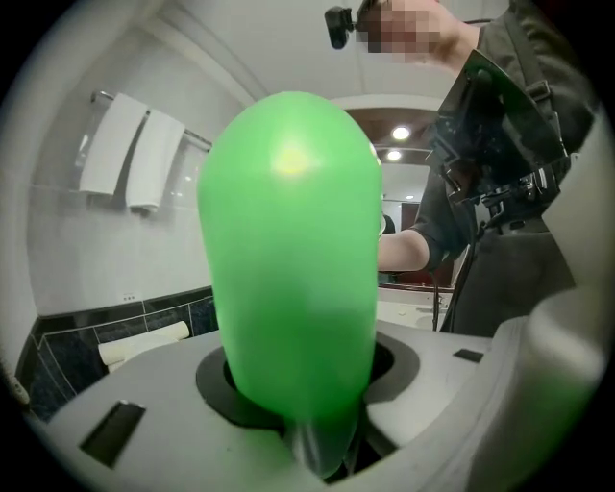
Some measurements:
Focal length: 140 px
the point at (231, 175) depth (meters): 0.04
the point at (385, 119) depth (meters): 0.69
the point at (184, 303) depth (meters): 0.56
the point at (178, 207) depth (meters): 0.53
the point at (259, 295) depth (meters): 0.04
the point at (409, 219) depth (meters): 2.03
